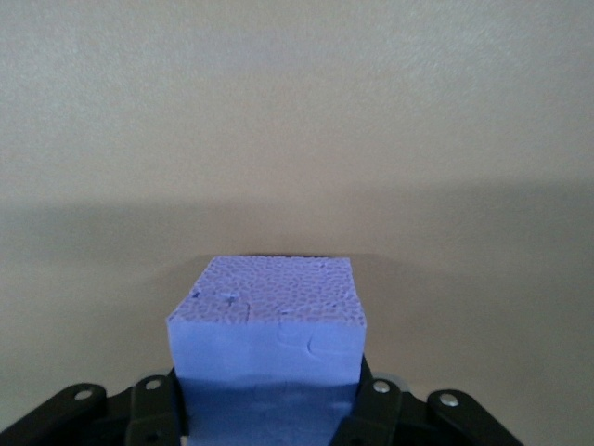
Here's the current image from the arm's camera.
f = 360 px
From the camera's point of view, how much farther is the surface at column 291, row 45 than the purple block near column 267, row 320? No need to be exact. Write numbers in words.

five centimetres

From the camera's point of view, how much farther is the surface at column 262, row 32 than the surface at column 257, row 306? No need to be exact. Write numbers in words.

four centimetres

From the camera's point of view, how much farther is the surface at column 343, row 47 than the surface at column 224, row 283? No need to be exact. Write numbers in words.

two centimetres

I'd like the distance from the camera to the surface at column 538, row 92. No need to be exact. Write numbers in words.

fifteen centimetres

Work out how far the surface at column 303, row 26 is from the camera's viewpoint. No need to be exact. Write numbers in words.

fifteen centimetres

How far is the purple block near column 267, row 320 located from the surface at column 262, row 32? No need to be exact. Write numbers in words.

twelve centimetres

